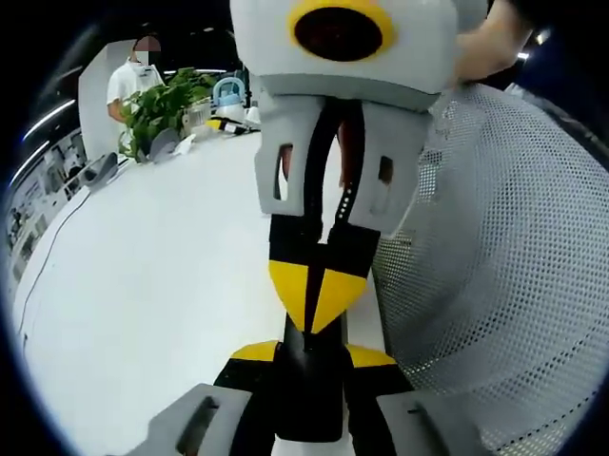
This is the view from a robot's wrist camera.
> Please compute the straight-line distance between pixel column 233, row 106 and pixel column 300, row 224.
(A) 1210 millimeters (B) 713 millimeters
B
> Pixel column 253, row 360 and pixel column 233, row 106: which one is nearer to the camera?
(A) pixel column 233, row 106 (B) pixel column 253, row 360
B
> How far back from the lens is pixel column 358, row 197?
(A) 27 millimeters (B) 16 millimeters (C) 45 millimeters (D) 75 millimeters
D
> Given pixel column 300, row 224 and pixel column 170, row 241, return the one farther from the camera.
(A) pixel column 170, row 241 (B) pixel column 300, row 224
A
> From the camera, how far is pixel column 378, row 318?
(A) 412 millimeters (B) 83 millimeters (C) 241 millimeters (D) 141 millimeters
D
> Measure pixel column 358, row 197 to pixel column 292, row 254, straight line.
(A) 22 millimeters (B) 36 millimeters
B
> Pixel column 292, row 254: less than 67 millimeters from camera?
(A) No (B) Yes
A
